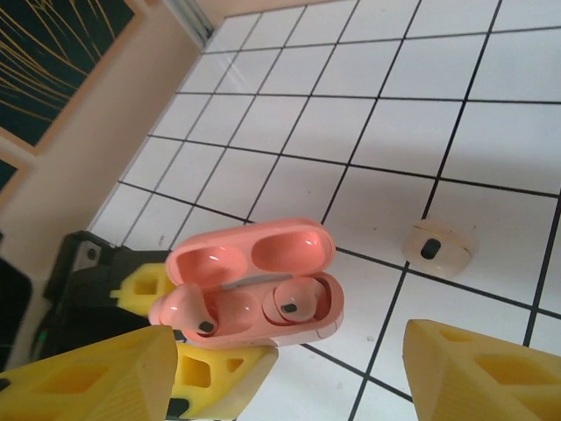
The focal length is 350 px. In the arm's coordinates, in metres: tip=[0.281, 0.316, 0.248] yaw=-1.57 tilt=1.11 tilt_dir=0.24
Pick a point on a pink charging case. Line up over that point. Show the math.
Pink charging case: pixel (302, 329)
Going straight down, the gripper lands at: (417, 407)
Gap right in the image ~ -0.005 m
Gap up in the image ~ 0.010 m
Image right, in the arm's axes = (cos(yaw), sin(yaw)) = (cos(-1.57), sin(-1.57)) = (0.001, -1.000)
Image up, in the arm's axes = (-sin(yaw), cos(yaw)) = (1.000, 0.001)
Move = gap right * image right + gap up * image up = -0.005 * (0.001, -1.000) + 0.010 * (1.000, 0.001) = (0.010, 0.005) m
Goal = tip + move = (0.281, 0.316) + (0.010, 0.005) = (0.291, 0.321) m
Distance to move = sqrt(0.010**2 + 0.005**2) = 0.011 m
Lined up before the move (within 0.02 m)? 0.011 < 0.02, so yes
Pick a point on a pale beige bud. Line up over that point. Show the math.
Pale beige bud: pixel (438, 248)
Going straight down, the gripper lands at: (417, 407)
Gap right in the image ~ 0.046 m
Gap up in the image ~ 0.114 m
Image right, in the arm's axes = (cos(yaw), sin(yaw)) = (cos(-1.57), sin(-1.57)) = (0.001, -1.000)
Image up, in the arm's axes = (-sin(yaw), cos(yaw)) = (1.000, 0.001)
Move = gap right * image right + gap up * image up = 0.046 * (0.001, -1.000) + 0.114 * (1.000, 0.001) = (0.114, -0.046) m
Goal = tip + move = (0.281, 0.316) + (0.114, -0.046) = (0.395, 0.270) m
Distance to move = sqrt(0.114**2 + (-0.046)**2) = 0.123 m
Lined up before the move (within 0.02 m)? 0.123 >= 0.02, so no
